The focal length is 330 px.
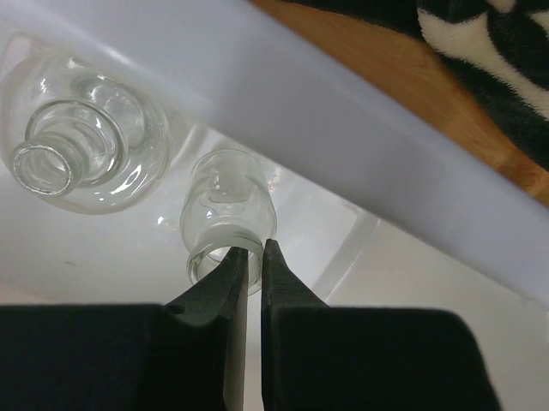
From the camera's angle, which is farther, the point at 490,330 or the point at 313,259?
the point at 490,330

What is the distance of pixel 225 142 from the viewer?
0.214 meters

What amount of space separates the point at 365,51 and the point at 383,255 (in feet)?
0.488

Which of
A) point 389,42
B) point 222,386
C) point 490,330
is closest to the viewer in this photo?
point 222,386

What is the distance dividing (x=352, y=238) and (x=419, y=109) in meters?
0.103

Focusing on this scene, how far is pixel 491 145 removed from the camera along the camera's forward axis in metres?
0.241

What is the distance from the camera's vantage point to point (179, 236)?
9.32 inches

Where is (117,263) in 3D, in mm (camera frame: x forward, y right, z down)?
(239, -111, 43)

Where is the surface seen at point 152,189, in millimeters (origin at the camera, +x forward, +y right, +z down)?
(219, -79, -9)

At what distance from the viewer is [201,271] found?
13.6 centimetres

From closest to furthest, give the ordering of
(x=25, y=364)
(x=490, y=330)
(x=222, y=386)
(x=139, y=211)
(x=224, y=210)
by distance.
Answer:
(x=25, y=364)
(x=222, y=386)
(x=224, y=210)
(x=139, y=211)
(x=490, y=330)

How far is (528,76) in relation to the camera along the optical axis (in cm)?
16.1

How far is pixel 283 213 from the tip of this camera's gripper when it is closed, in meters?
0.092

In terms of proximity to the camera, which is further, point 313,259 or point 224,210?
point 313,259

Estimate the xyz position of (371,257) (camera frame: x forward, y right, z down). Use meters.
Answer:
(0.260, 0.077, 0.042)

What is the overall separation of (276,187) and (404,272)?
5.21 inches

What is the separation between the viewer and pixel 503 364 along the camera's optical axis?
34.1 centimetres

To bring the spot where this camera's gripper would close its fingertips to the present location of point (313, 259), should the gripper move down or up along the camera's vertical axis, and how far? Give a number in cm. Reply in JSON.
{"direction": "down", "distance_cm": 2.3}

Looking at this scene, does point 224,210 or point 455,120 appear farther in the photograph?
point 455,120

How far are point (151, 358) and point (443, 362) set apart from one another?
28 mm

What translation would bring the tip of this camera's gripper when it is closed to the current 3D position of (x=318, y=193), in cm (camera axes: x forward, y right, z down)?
(8.7, 3.9, -2.7)

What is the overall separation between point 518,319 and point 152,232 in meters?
0.345

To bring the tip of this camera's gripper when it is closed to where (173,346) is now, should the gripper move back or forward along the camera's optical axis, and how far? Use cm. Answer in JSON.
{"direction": "back", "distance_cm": 11.0}

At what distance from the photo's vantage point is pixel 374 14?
7.20 inches

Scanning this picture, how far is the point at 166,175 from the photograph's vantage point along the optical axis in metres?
0.218

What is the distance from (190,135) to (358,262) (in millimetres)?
157

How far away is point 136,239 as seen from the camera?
23.4cm
